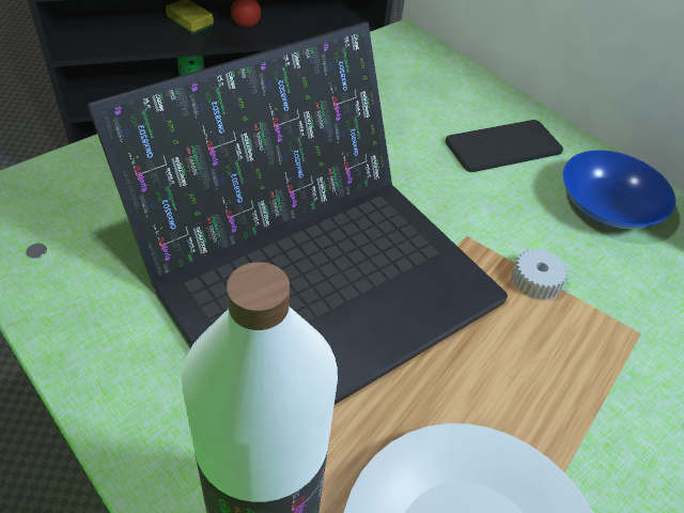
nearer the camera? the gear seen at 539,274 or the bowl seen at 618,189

the gear

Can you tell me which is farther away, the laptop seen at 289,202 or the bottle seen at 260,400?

the laptop

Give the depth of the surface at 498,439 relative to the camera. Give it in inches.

about 23.3 inches

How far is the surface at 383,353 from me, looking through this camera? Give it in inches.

about 25.7 inches

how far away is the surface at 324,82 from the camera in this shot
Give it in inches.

about 28.5 inches

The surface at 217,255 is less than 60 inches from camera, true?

yes

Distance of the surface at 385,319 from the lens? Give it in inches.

about 26.8 inches

